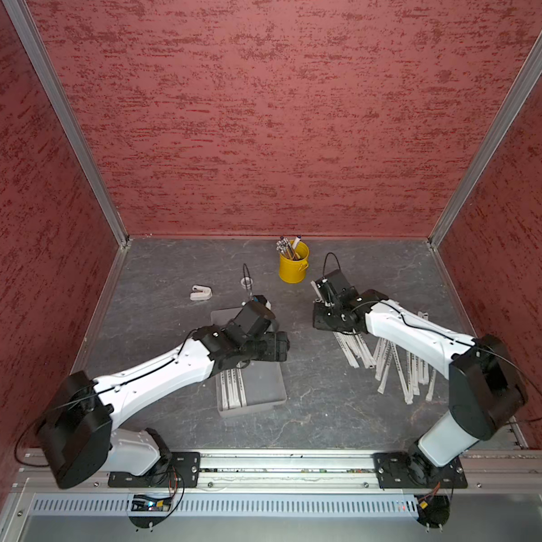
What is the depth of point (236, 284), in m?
1.10
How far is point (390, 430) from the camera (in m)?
0.82
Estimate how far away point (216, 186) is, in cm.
108.9
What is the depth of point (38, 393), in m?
0.81
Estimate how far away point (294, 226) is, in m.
1.24
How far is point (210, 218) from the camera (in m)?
1.21
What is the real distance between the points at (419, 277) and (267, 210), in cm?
57.8
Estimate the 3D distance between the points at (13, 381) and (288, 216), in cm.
91.3
